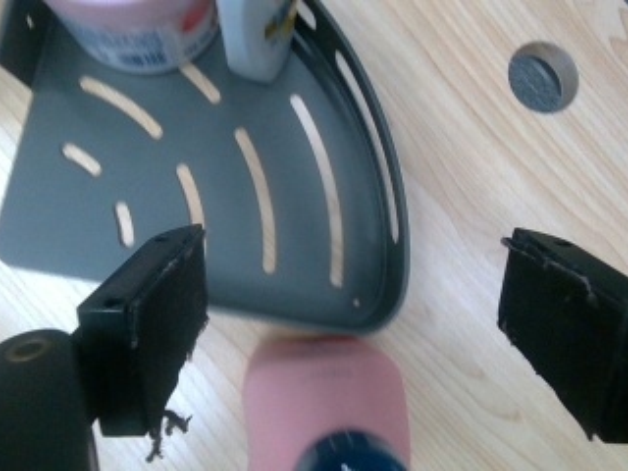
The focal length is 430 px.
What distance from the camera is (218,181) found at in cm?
25.1

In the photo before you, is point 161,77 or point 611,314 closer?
point 611,314

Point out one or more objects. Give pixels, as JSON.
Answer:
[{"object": "bottle", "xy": [328, 407]}]

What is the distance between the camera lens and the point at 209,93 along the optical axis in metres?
0.255

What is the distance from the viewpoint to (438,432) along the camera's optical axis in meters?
0.254

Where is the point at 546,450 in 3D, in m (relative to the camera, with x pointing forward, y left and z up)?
(0.261, -0.143, -0.132)

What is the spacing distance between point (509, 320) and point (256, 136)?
0.639ft

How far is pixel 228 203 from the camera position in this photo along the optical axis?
0.250 metres

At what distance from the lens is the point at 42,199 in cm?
23.8

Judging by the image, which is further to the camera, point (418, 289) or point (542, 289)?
point (418, 289)

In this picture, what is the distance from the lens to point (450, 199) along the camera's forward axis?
26.7 cm

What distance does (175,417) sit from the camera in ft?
0.773

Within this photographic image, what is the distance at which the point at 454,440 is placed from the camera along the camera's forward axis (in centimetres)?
25.5

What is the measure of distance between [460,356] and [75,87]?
0.278 meters

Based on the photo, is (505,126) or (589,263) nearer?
(589,263)

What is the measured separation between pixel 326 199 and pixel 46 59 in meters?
0.182

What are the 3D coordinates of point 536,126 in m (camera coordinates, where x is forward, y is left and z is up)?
(0.279, -0.146, 0.071)

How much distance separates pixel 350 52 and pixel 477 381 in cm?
20.6
